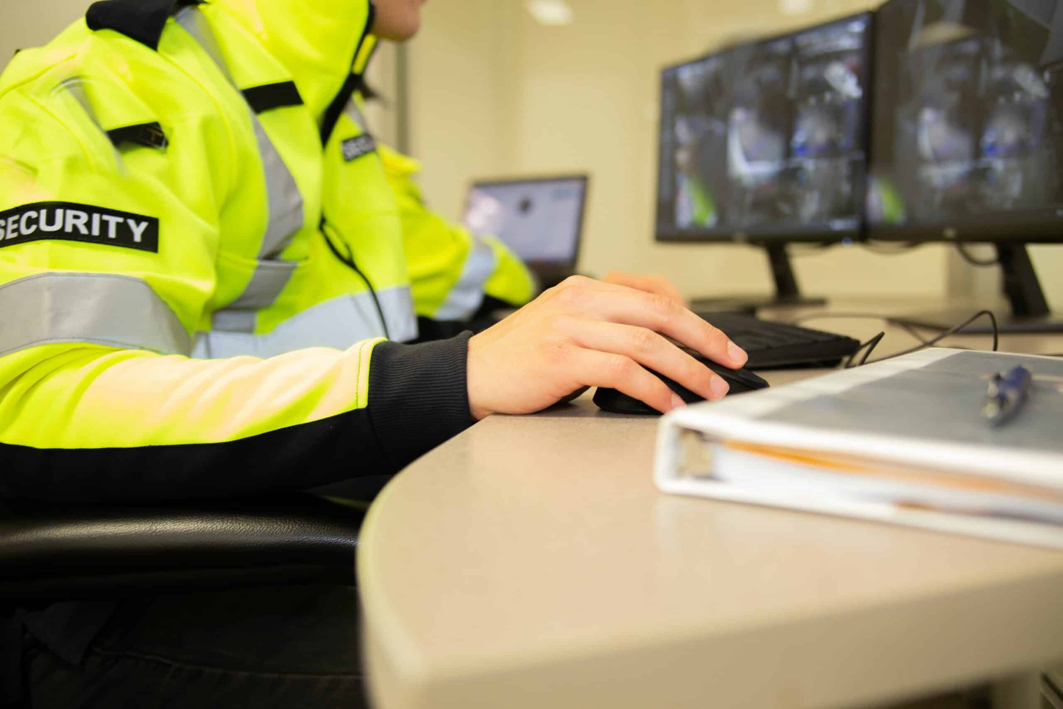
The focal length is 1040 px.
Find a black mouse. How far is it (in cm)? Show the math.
Pixel: (688, 396)
Edge pixels: (594, 402), (762, 379)
Size in the image = sqrt((762 - 594)**2 + (402 - 379)**2) = 170 px
Actual size ~ 11.5 cm
Distance from the camera = focal length * actual size / size in the image = 1040 * 11.5 / 170 = 70.4 cm
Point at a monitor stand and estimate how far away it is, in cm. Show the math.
Pixel: (758, 302)
Edge pixels: (694, 311), (796, 278)
Size in the image = sqrt((796 - 694)**2 + (311 - 278)**2) = 107 px
Actual size ~ 17.4 cm
Distance from the camera = focal length * actual size / size in the image = 1040 * 17.4 / 107 = 169.1 cm
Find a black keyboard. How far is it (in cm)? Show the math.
Pixel: (781, 343)
Edge pixels: (699, 313), (851, 353)
Size in the image = sqrt((851 - 699)**2 + (353 - 313)**2) = 157 px
Actual size ~ 13.5 cm
Distance from the camera = focal length * actual size / size in the image = 1040 * 13.5 / 157 = 89.4 cm
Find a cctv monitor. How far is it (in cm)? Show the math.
Pixel: (769, 143)
Edge pixels: (701, 241), (856, 15)
Size in the image = sqrt((856 - 701)**2 + (241 - 15)**2) = 274 px
Actual size ~ 41.8 cm
Distance from the camera = focal length * actual size / size in the image = 1040 * 41.8 / 274 = 158.7 cm
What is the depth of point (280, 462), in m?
0.739
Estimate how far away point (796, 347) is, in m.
0.872
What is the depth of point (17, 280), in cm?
74.8
